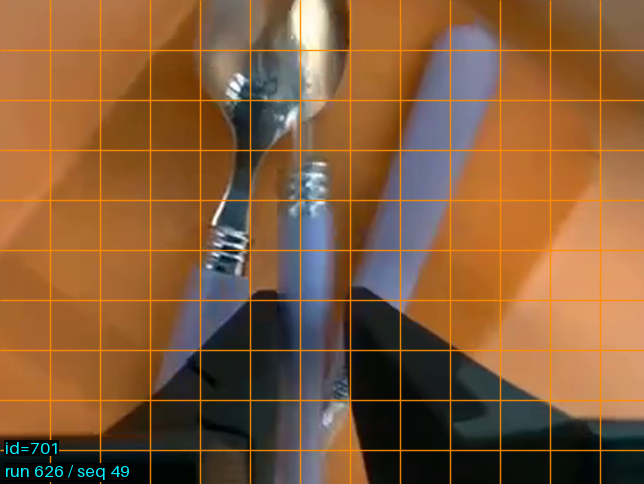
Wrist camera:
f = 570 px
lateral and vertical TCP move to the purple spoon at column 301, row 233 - 0 cm left, then 1 cm up.
